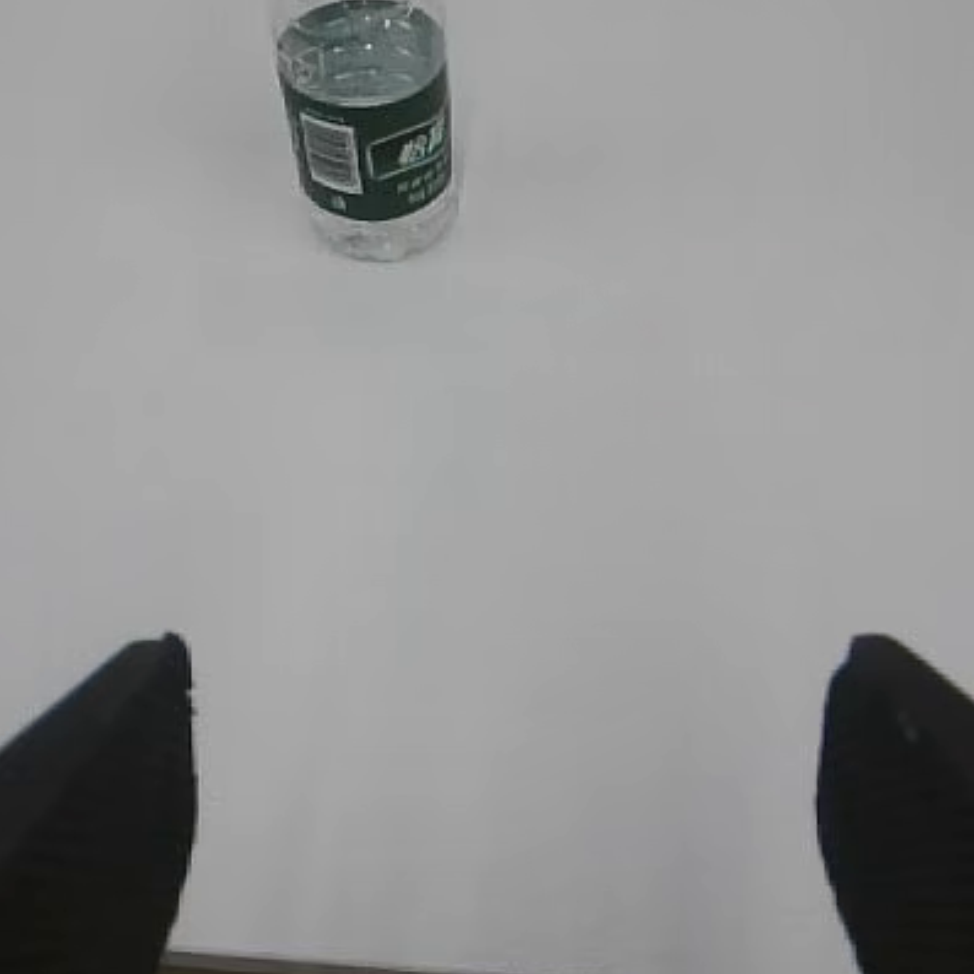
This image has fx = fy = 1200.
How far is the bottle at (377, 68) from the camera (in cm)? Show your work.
True size ≈ 5.8 cm
Endpoints: (278, 77), (446, 62)
Size in pixels = √((446 − 278)² + (77 − 62)²) = 169 px
Distance from the camera = focal length × true size ÷ size in pixels = 1200 × 5.8 ÷ 169 = 41.2 cm
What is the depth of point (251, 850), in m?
0.332
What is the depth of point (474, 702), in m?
0.360
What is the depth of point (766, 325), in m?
0.455
